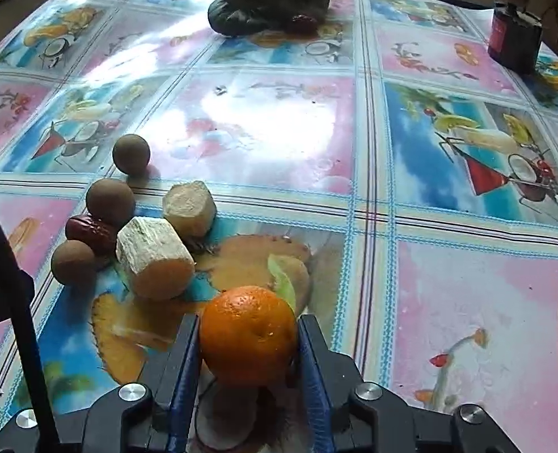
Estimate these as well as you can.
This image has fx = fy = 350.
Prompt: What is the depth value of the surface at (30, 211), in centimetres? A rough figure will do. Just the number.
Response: 18

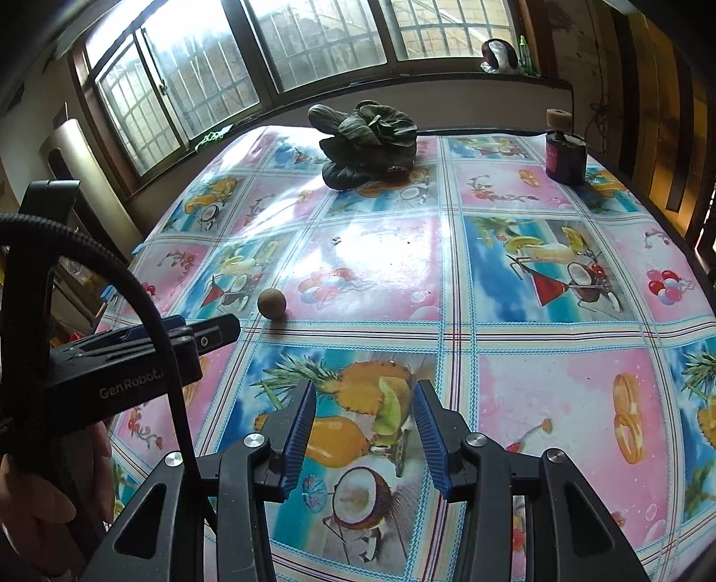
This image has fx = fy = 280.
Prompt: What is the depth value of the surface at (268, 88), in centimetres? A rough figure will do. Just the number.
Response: 96

